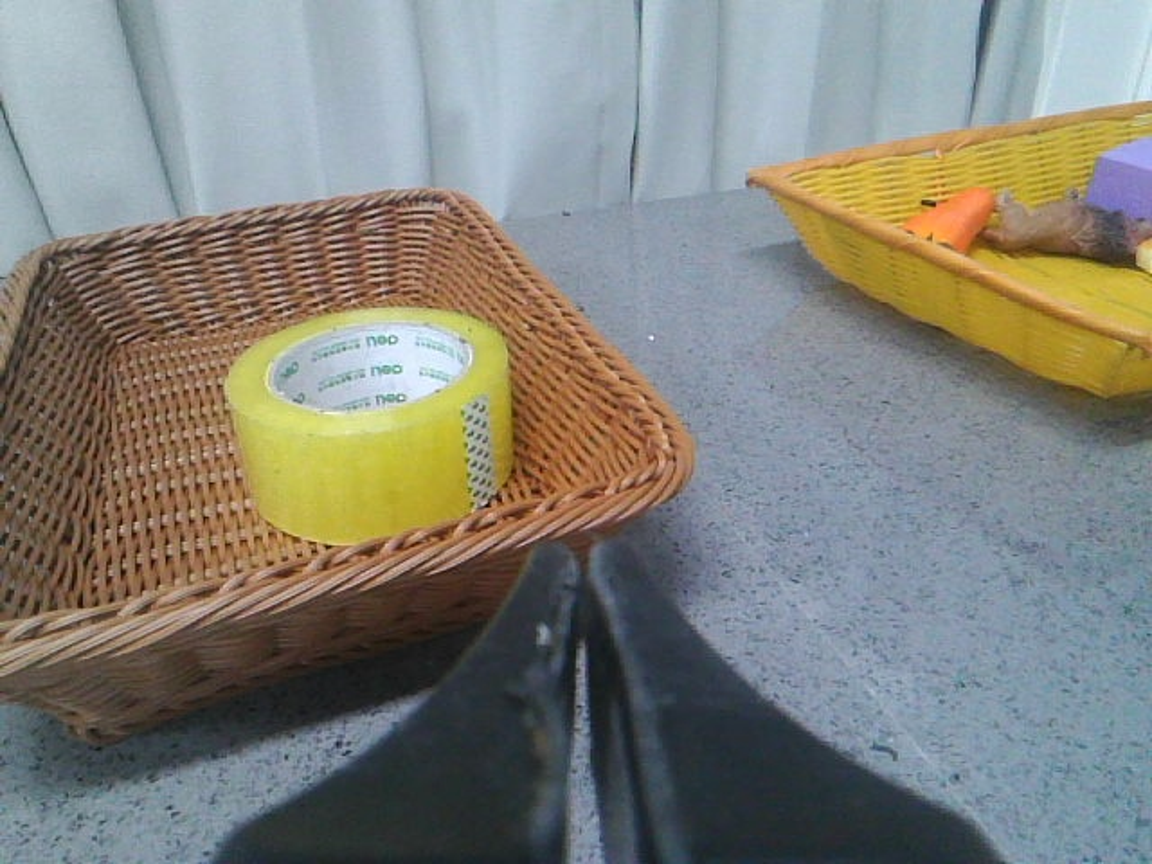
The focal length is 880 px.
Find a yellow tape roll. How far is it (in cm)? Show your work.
Location: (373, 413)
Endpoints: (241, 452), (509, 388)
Span in the image = sqrt((509 - 241)^2 + (452 - 388)^2) = 276 px
Physical span ≈ 10.3 cm
Depth = focal length * physical span / span in the image = 880 * 10.3 / 276 = 32.8 cm
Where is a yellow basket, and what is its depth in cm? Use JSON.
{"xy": [1070, 319], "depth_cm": 38.8}
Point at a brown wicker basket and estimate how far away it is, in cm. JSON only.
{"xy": [153, 602], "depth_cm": 23.5}
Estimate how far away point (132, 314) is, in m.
0.494
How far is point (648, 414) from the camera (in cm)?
31.3
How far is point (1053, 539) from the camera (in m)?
0.356
